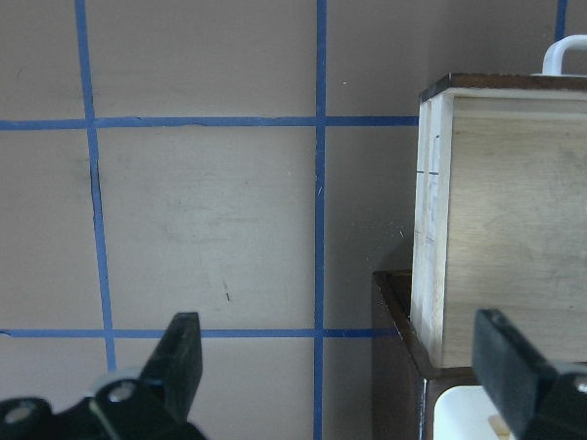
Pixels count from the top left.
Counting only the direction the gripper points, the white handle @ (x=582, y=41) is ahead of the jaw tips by 196 mm.
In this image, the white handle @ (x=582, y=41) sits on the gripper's right.
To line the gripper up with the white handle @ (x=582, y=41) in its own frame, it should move 181 mm right and 117 mm up.
